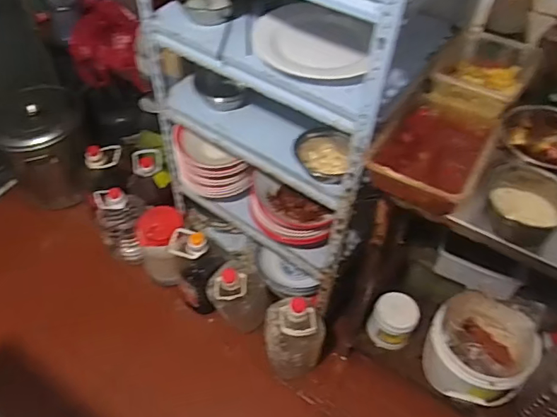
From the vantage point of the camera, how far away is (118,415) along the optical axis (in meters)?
1.416

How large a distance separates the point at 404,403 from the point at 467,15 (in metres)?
1.101

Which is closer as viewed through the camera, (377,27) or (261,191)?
(377,27)

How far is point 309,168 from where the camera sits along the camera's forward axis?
110.4 cm

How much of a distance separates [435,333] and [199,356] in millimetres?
718

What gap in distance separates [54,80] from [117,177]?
651 millimetres

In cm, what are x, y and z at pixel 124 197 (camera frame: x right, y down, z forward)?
(-52.6, -3.7, 160.7)

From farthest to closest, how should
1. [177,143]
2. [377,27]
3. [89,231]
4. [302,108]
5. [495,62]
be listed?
[89,231] > [177,143] > [495,62] > [302,108] > [377,27]

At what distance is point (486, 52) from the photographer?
117.4cm

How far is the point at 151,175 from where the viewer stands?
1.677 metres

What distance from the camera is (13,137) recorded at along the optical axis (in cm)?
179.3

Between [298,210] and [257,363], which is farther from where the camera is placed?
[257,363]

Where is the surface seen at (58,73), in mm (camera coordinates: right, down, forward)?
(-957, -587, 2010)

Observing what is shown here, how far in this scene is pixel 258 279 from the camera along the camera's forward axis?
4.887 feet

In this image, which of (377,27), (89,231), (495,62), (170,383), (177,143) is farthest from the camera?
(89,231)

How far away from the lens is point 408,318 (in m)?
1.407

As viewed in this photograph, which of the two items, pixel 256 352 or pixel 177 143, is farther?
pixel 256 352

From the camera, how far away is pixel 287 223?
1.276m

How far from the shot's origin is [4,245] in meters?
1.851

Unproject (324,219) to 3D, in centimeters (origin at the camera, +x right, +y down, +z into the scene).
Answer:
(11.0, 2.5, 120.8)

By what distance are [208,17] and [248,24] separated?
0.307 ft

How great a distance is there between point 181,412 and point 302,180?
0.835 m

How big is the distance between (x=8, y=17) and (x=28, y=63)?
0.203 m
